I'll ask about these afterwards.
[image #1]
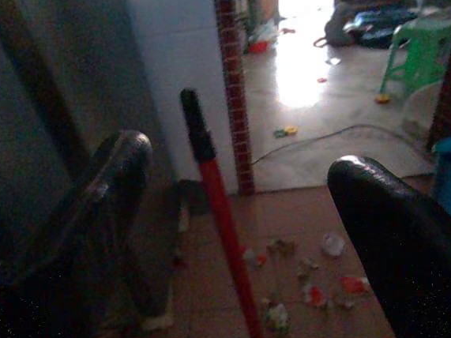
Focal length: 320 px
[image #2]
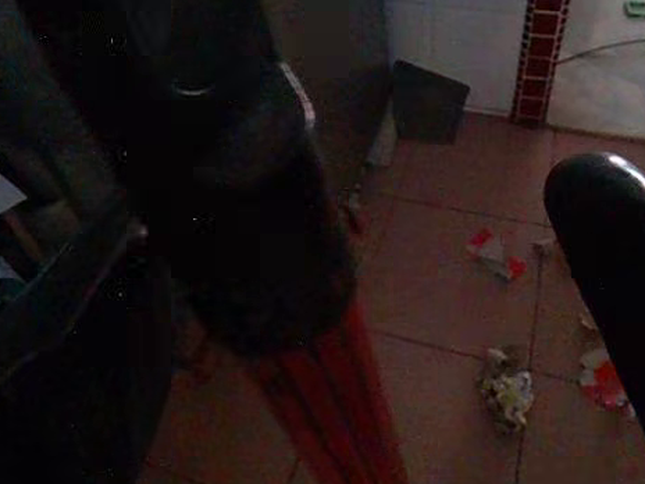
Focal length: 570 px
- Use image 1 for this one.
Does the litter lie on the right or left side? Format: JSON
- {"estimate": "right"}
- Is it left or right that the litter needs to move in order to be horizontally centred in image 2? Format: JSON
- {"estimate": "left"}
